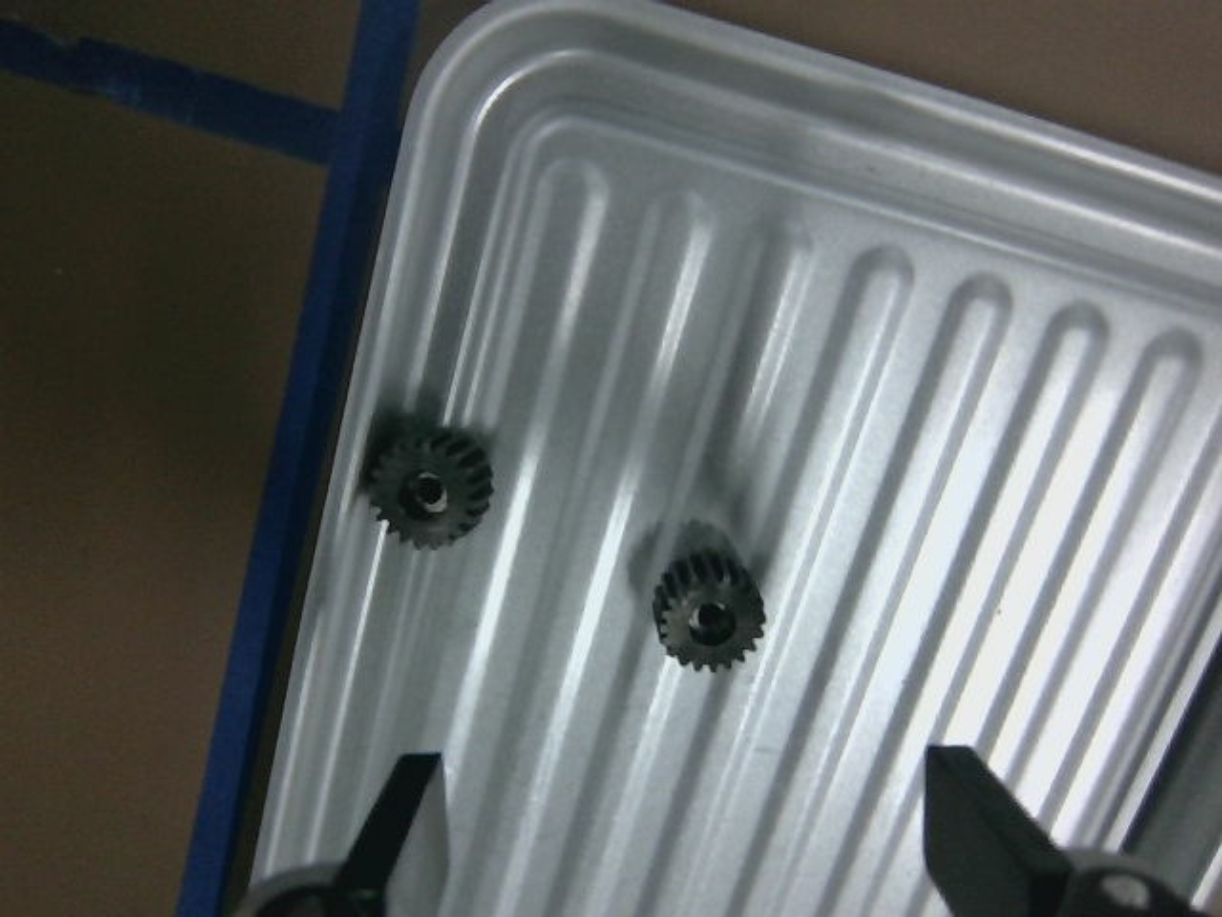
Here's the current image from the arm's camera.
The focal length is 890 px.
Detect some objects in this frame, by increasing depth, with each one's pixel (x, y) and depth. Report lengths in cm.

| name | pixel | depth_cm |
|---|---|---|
| black metal gear | [432, 488] | 16.8 |
| silver metal tray | [841, 419] | 17.4 |
| black metal gear | [709, 612] | 17.7 |

